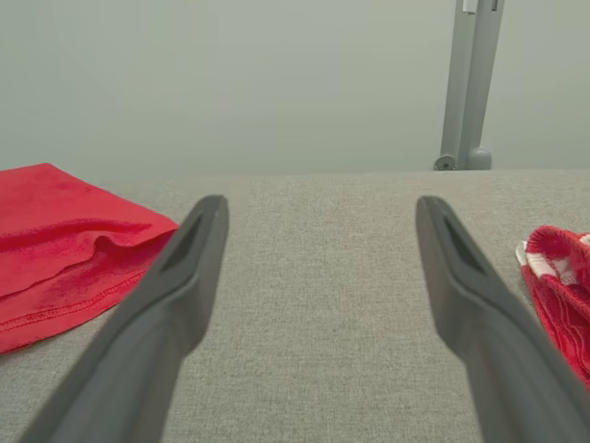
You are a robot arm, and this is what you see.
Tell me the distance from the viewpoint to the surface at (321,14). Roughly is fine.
Depth: 0.66 meters.
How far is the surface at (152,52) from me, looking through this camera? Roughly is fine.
About 0.70 meters.
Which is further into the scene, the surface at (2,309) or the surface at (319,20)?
The surface at (319,20) lies farther out.
